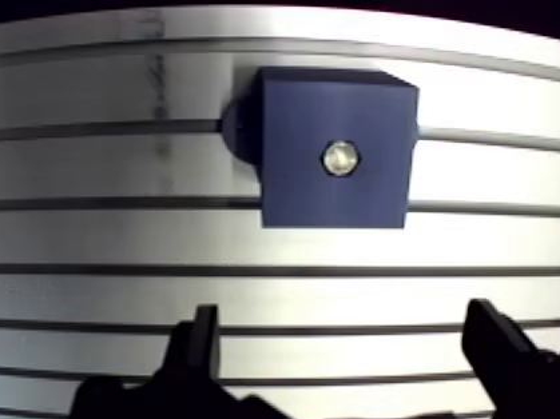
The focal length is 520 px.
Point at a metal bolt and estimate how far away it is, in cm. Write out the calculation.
Position in the image: (340, 155)
Endpoints: (331, 174), (349, 143)
Size in pixels = √((349 - 331)² + (174 - 143)²) = 36 px
Real size ≈ 1.8 cm
Distance = focal length × real size / size in pixels = 520 × 1.8 / 36 = 26.0 cm
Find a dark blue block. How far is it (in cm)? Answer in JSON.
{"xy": [326, 104], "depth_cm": 23.1}
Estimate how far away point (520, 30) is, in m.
0.275
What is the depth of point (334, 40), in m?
0.281
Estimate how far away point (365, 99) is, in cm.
22.9
